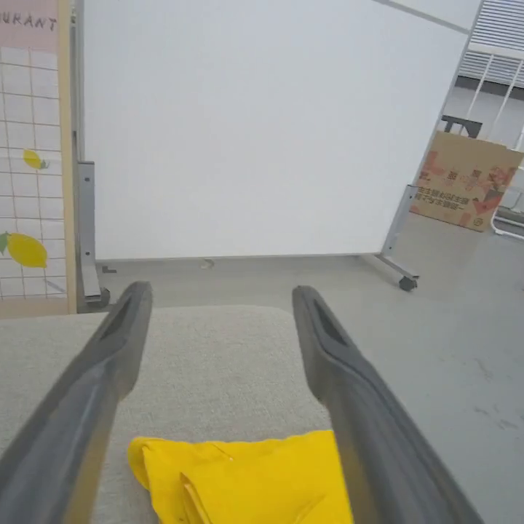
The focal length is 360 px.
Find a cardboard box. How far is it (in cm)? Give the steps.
Position in the image: (469, 168)
Edge pixels: (454, 223), (479, 139)
Apparent size = √((479 − 454)² + (223 − 139)²) = 88 px
Actual size ≈ 47.3 cm
Distance from the camera = focal length × actual size / apparent size = 360 × 47.3 / 88 = 193.5 cm
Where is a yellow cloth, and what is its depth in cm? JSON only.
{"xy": [217, 482], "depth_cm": 22.8}
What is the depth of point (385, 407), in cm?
7.0
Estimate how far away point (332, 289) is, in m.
1.30
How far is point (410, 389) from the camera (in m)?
0.90
